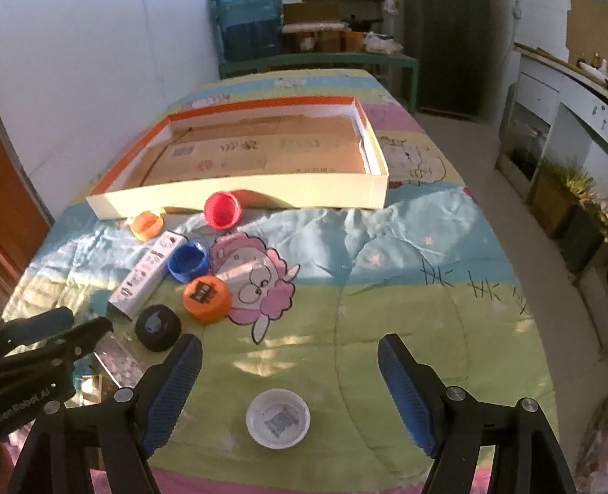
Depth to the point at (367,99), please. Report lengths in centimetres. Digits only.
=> 45.7
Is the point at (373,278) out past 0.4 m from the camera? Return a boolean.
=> false
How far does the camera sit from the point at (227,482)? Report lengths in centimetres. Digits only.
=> 9.5
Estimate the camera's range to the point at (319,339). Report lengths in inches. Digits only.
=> 6.0
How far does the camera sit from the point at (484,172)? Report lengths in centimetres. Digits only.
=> 124.6
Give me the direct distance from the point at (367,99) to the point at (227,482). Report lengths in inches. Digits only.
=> 21.8
